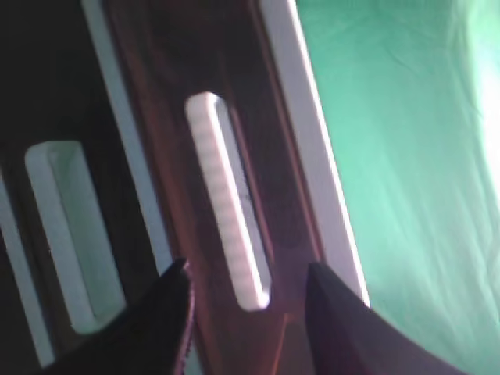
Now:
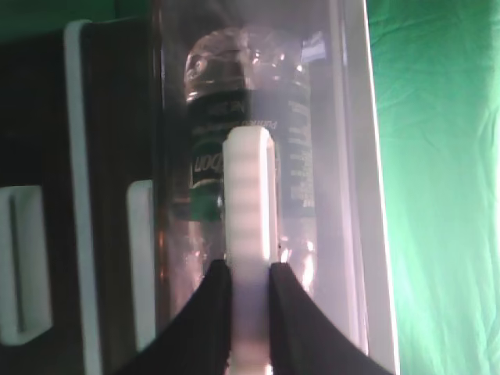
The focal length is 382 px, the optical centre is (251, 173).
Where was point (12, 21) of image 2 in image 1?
out of view
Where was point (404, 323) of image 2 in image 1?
[396, 261]
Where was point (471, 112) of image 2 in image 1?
[440, 18]
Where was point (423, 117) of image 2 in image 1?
[388, 33]
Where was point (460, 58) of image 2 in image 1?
out of view
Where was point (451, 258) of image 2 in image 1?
[437, 184]
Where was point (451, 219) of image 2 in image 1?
[433, 143]
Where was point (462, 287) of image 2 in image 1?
[452, 214]
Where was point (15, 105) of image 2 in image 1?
out of view
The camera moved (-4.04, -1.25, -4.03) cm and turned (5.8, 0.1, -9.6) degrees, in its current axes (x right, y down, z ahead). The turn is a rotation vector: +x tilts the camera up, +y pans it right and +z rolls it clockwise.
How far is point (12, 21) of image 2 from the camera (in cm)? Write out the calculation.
Same point in image 1: out of view, so can't triangulate
Estimated depth ≈ 35.5 cm
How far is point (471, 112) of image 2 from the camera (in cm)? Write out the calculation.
Same point in image 1: (440, 18)
Lens distortion: small
Without the rotation = (440, 18) rotated by (-5.8, -0.1, 9.6) degrees = (453, 93)
Parallax in y = 93 − 112 = -19 px
Pixels from centre = 93 − 173 = -80 px
Depth = (focal length × move down − pixels from centre × move ahead) / parallax = (382 × (-1.25) − (-80) × (-4.03)) / (-19) = (-477.5 − 322.4) / (-19) = -799.9 / (-19) = 42.1 cm
